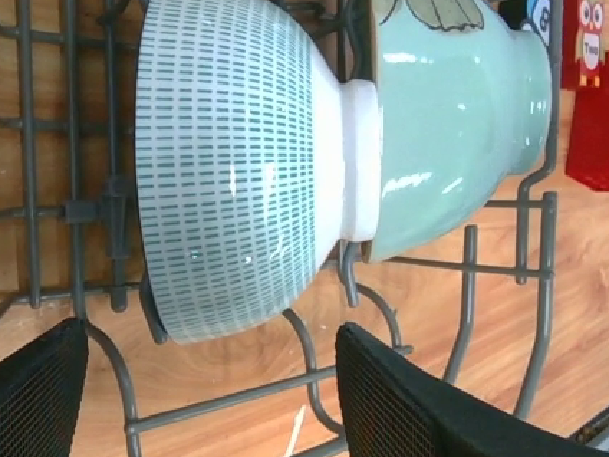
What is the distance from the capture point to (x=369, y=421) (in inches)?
4.45

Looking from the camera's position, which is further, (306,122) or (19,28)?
(19,28)

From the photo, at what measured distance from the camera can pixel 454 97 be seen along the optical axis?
0.665ft

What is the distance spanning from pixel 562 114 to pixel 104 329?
1.335 ft

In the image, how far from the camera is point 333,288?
0.32 m

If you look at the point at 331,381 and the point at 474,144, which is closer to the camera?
the point at 474,144

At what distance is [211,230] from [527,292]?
38.0cm

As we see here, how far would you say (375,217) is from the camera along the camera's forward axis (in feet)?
0.62

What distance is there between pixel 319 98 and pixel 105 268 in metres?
0.11

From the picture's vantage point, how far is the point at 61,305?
8.14 inches

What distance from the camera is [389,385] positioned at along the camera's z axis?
0.10 meters

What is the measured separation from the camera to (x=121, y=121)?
222mm

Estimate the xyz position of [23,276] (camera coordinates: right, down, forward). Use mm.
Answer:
(-95, 16, 198)

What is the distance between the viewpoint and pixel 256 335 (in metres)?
0.28

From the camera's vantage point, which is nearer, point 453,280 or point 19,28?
point 19,28

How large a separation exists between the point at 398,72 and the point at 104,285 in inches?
4.88

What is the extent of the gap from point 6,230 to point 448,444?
16.5 centimetres

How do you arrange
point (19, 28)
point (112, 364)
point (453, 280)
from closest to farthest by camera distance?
point (19, 28) < point (112, 364) < point (453, 280)

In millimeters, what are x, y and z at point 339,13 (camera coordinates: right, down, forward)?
(15, -102, 305)

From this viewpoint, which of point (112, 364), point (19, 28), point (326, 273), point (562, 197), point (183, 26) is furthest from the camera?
point (562, 197)

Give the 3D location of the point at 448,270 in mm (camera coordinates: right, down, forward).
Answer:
(86, 26, 395)

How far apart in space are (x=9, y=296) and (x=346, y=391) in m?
0.12

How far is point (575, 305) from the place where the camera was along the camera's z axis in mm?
542
